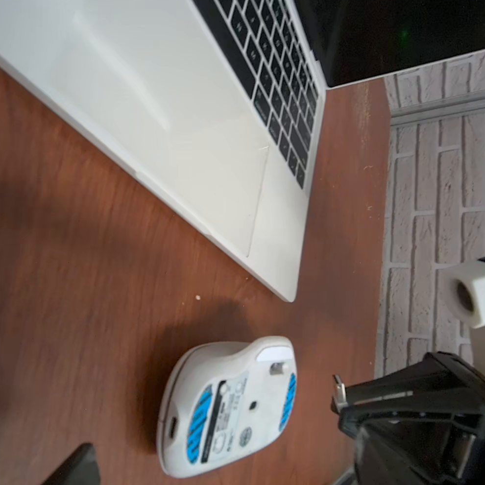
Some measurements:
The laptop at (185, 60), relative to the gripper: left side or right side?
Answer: left
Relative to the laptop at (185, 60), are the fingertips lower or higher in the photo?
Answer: lower
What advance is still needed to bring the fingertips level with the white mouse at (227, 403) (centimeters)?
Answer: 5 centimeters
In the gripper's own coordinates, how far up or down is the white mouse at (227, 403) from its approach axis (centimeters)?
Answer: 4 centimeters down
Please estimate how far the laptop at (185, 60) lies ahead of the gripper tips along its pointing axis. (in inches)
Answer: 5 inches
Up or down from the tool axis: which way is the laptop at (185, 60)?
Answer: up
